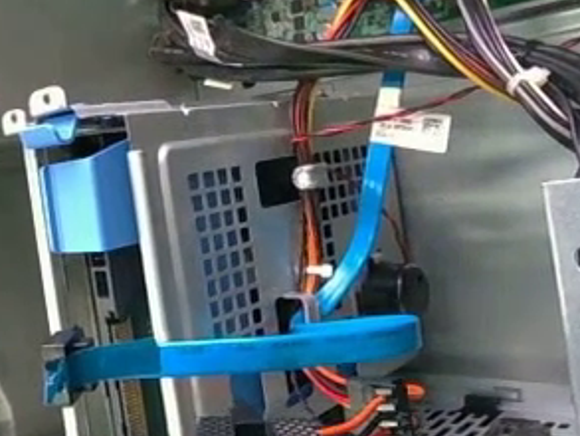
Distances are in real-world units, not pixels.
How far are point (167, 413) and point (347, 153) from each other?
12.2 centimetres

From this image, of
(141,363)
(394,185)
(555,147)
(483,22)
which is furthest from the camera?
(394,185)

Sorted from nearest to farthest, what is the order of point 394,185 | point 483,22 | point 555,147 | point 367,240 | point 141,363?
point 141,363, point 483,22, point 367,240, point 555,147, point 394,185

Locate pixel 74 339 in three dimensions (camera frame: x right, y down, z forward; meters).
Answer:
(-0.048, 0.027, 0.172)

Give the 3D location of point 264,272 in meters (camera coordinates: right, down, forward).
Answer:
(-0.009, 0.017, 0.259)

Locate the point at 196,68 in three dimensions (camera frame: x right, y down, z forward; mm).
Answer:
(-35, -57, 293)

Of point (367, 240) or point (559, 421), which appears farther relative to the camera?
point (559, 421)

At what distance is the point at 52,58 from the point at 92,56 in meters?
0.023

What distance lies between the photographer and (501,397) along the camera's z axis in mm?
317

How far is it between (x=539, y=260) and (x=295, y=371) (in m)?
0.106

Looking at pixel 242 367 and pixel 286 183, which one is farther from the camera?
pixel 286 183

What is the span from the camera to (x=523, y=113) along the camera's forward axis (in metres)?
0.302

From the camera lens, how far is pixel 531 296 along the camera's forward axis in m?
0.313

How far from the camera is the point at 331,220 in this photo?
287 millimetres

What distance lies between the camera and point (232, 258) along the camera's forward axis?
24.7 centimetres

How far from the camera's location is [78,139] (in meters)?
0.223

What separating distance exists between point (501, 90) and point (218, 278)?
0.327 ft

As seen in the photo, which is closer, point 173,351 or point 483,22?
point 173,351

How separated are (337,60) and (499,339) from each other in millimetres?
137

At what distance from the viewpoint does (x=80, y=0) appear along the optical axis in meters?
0.321

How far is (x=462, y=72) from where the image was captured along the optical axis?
0.238 metres

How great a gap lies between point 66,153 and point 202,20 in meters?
0.073

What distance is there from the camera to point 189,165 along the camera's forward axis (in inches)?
9.18
